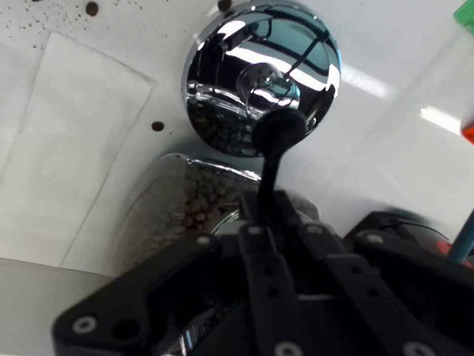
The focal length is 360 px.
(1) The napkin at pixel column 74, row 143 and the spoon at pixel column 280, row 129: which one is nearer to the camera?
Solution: the spoon
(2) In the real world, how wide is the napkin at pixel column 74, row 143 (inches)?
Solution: around 3.1 inches
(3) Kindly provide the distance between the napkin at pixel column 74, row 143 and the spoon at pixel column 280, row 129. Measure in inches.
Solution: around 8.7 inches
